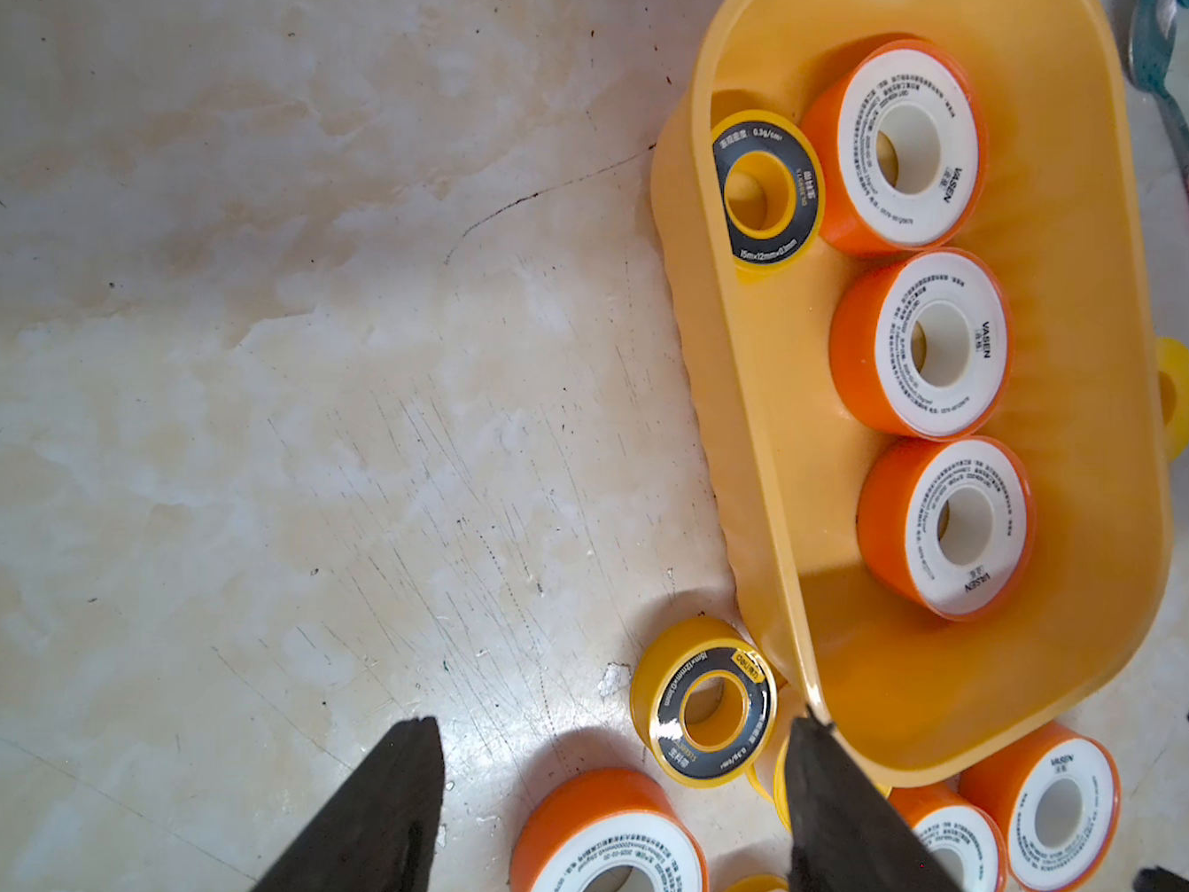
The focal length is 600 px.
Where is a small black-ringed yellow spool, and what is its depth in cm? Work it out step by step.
Location: (702, 661)
Endpoints: (648, 648), (755, 755)
Apparent size = sqrt((755 - 648)^2 + (755 - 648)^2) = 151 px
Real size ≈ 5.6 cm
Depth = focal length * real size / apparent size = 600 * 5.6 / 151 = 22.3 cm
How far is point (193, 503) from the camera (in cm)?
18.3
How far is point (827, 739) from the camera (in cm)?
8.6
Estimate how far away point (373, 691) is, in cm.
20.1
